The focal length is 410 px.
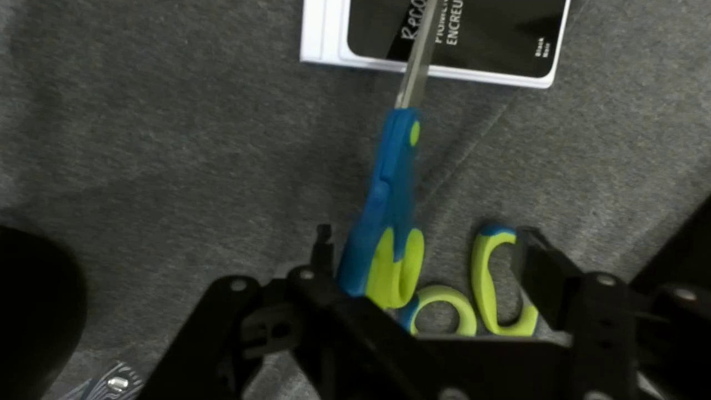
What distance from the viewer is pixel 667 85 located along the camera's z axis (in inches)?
9.11

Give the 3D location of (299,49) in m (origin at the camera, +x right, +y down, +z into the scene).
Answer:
(-0.026, -0.070, 0.186)

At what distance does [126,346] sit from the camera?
0.21m

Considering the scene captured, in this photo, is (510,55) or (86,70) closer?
(86,70)

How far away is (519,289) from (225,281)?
18.6cm

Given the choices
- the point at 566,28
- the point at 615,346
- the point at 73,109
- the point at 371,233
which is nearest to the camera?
the point at 615,346

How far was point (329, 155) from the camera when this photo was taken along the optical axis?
20.1cm

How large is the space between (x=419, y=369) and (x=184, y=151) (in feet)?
0.51

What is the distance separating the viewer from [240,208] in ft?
0.66

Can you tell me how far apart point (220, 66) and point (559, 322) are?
0.17 metres

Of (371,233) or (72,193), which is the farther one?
(72,193)

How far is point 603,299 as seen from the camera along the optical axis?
0.11 m

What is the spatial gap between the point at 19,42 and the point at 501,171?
227mm

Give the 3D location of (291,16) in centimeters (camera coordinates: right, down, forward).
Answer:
(-2.9, -8.3, 18.2)

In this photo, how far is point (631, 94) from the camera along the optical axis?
22.8cm

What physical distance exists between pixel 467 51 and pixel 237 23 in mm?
104

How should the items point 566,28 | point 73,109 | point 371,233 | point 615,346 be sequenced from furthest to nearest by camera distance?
point 566,28 → point 73,109 → point 371,233 → point 615,346

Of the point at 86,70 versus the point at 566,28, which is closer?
the point at 86,70

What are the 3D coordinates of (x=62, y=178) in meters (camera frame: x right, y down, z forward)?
(-0.130, -0.010, 0.181)

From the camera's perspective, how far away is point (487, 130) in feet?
0.70

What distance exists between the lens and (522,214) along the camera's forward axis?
0.23m

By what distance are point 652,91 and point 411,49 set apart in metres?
0.15

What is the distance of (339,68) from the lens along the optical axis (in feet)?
0.63
